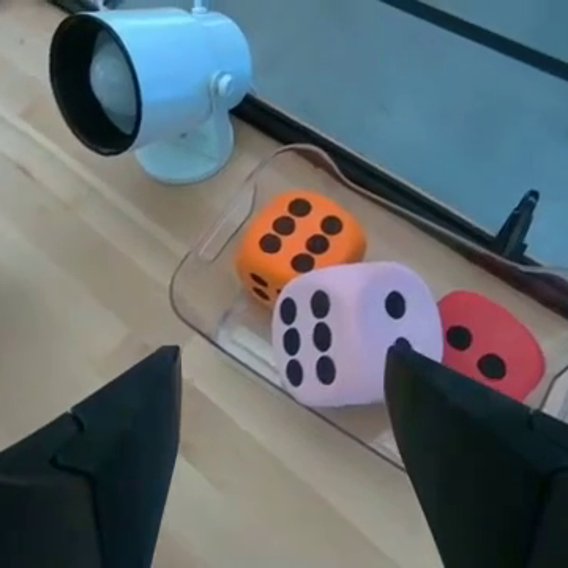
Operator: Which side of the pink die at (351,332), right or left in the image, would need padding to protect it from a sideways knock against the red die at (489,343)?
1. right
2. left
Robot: 1
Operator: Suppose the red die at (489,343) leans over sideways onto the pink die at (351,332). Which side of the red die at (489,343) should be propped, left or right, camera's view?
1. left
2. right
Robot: 1
